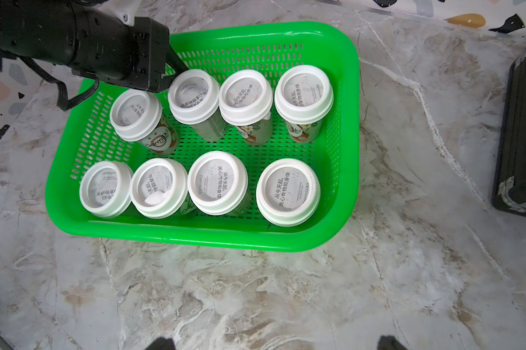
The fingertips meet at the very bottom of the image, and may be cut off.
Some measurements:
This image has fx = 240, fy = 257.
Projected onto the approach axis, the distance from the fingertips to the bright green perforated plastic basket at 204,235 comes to 15.0 cm.
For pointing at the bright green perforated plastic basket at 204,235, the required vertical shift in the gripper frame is down.
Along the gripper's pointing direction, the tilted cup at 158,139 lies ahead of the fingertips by 29.9 cm.
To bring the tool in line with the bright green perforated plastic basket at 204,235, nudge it left.
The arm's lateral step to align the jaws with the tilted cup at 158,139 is 17.5 cm to the left.
